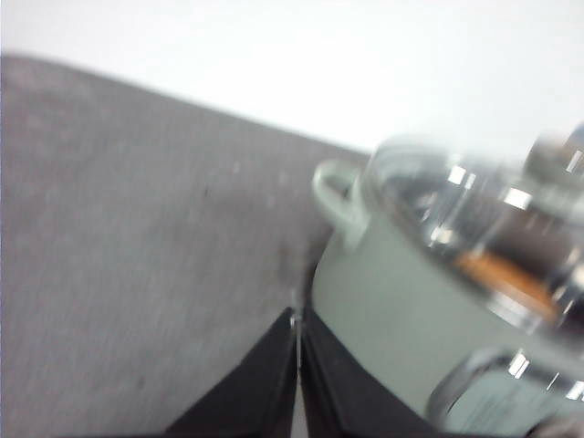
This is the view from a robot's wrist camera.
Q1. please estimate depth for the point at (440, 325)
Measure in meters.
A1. 0.230 meters

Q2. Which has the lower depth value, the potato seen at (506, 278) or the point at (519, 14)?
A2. the potato seen at (506, 278)

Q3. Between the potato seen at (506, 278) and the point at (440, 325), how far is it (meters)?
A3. 0.113 meters

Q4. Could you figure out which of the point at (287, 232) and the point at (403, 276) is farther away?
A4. the point at (287, 232)

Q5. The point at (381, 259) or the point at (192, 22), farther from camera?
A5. the point at (192, 22)

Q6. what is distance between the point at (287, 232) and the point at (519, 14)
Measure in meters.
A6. 0.541 meters

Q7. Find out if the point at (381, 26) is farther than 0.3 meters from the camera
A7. yep

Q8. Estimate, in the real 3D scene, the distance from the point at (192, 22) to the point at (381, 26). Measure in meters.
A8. 0.296 meters

